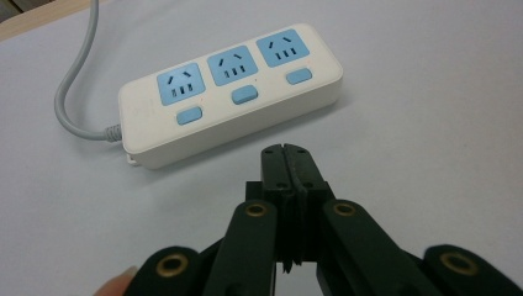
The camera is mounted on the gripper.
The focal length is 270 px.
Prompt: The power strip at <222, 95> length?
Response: 164 millimetres.

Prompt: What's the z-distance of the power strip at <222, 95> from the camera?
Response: 195 millimetres.

